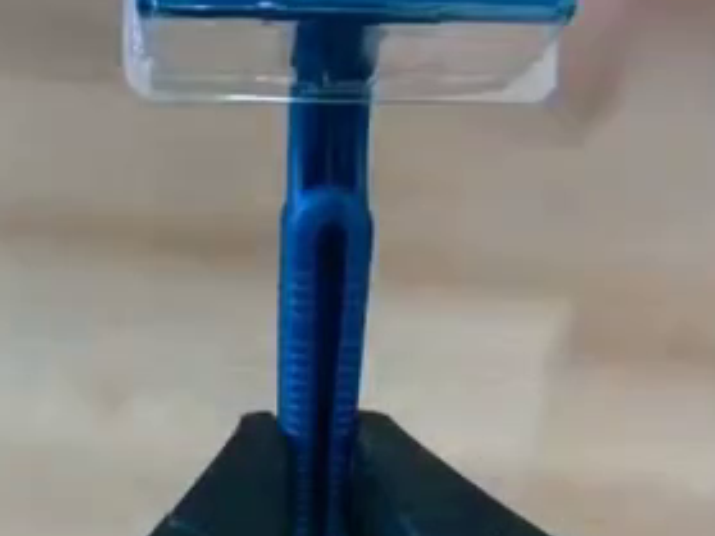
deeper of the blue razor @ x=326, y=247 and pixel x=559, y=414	pixel x=559, y=414
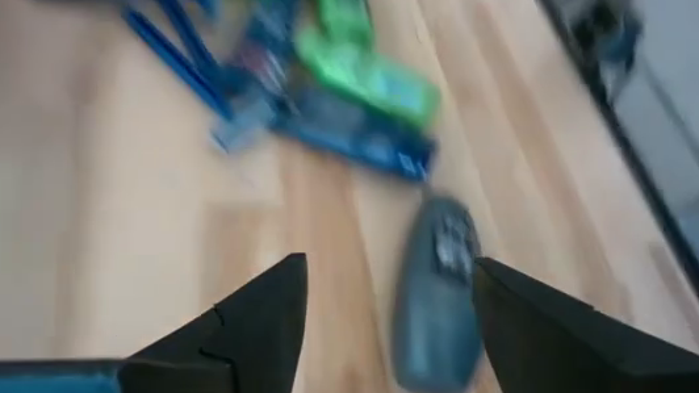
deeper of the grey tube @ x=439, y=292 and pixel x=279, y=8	pixel x=279, y=8
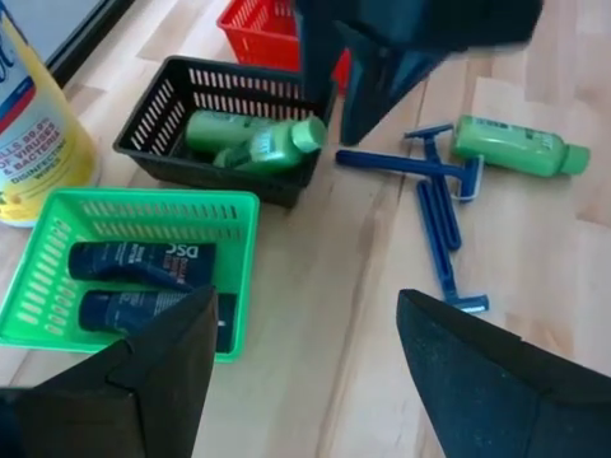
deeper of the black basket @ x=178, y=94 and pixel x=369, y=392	the black basket @ x=178, y=94
